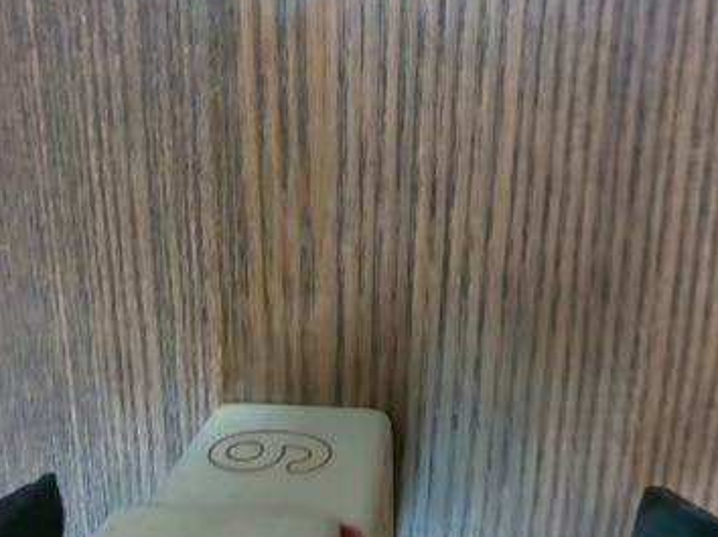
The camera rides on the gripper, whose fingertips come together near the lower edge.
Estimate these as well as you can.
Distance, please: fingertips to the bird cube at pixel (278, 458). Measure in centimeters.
1.3 cm
